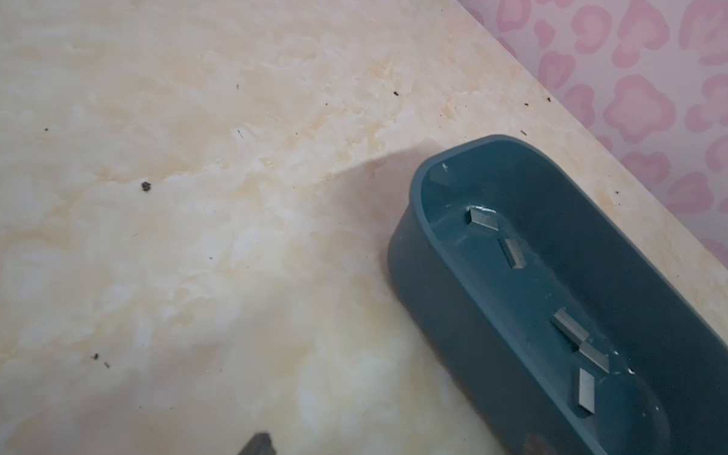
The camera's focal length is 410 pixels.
**Can you tell how far the teal tray at (432, 296) is from the camera (cm)?**
22.4 centimetres.

**depth from camera for point (537, 301)
I need it in cm.**
30.4 centimetres.

**Estimate how far from the lens point (187, 149) is. I need it in cm.**
26.8 centimetres.

**How far does the camera sit from point (200, 6) (cm)?**
35.9 centimetres.

**From the camera's viewpoint, is point (403, 156) closer in than point (673, 97)?**
Yep.

**Estimate how far the teal tray at (432, 296) lies from point (200, 6) in the physical scene. I need it in cm.**
30.8 centimetres.

